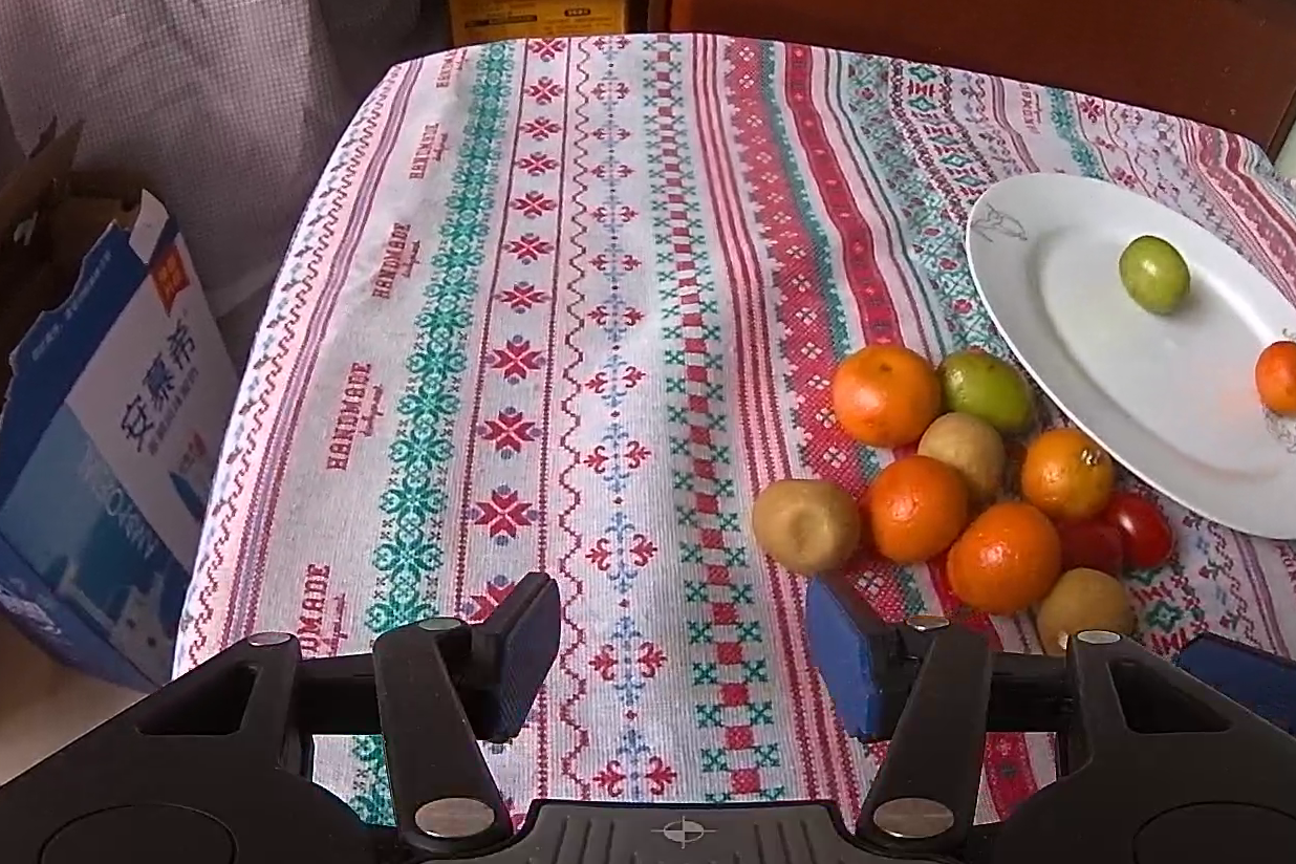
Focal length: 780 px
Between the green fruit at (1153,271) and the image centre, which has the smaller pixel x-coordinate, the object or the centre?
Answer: the centre
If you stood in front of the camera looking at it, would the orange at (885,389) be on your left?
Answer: yes
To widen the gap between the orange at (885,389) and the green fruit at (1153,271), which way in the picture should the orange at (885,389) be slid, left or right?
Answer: left
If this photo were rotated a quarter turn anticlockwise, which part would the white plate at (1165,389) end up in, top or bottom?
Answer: top
